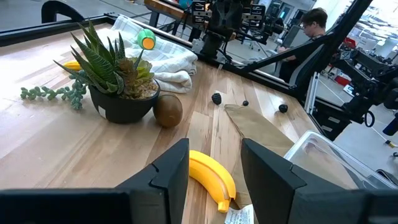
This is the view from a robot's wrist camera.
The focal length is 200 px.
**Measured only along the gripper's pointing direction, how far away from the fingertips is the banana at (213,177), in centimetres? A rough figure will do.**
11 cm

